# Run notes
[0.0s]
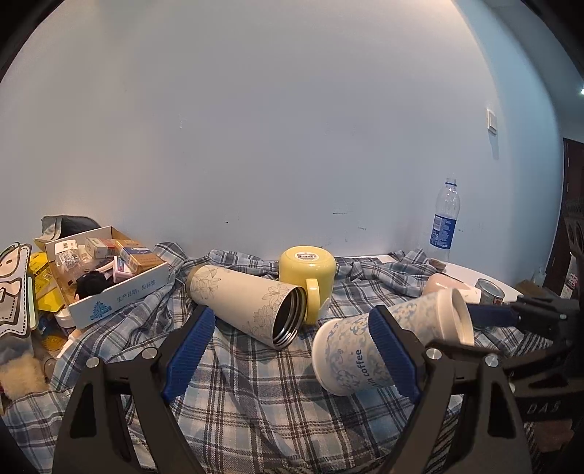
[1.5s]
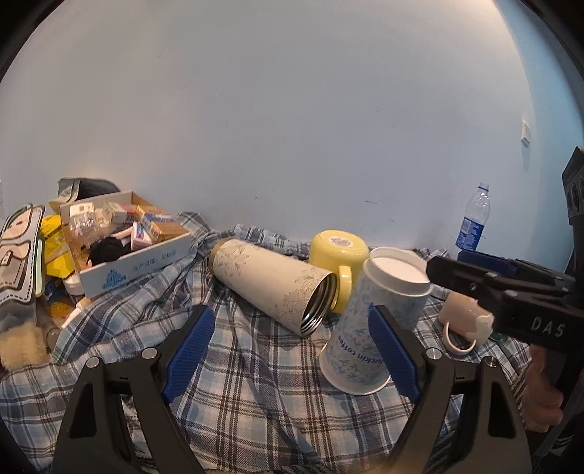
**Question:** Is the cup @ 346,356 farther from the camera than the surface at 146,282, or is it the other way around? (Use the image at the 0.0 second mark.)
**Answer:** surface at 146,282

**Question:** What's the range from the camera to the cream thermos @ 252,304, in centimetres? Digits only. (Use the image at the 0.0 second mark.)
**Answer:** 24.4

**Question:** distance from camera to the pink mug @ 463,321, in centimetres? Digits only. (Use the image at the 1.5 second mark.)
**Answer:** 23.6

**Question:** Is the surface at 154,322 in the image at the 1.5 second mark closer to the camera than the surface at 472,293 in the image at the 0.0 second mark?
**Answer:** Yes.

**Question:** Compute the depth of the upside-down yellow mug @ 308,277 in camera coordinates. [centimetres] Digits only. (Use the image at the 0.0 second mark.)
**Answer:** 29.5

